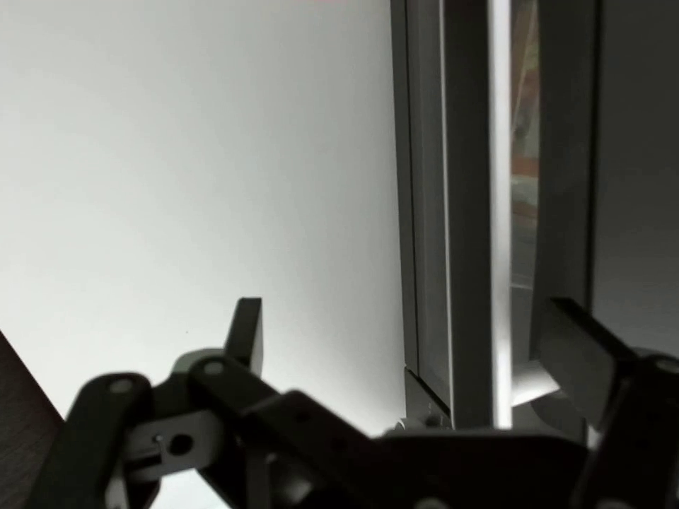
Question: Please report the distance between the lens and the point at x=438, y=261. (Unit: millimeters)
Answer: Around 335 millimeters.

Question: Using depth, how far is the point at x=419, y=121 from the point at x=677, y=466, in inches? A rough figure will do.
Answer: Around 11 inches.

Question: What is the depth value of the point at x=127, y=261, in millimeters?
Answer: Around 371 millimeters.

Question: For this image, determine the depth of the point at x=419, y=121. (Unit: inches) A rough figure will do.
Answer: Around 13 inches.

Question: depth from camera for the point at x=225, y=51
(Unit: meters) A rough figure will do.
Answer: Around 0.35 meters.

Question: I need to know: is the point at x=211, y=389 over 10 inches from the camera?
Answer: No.

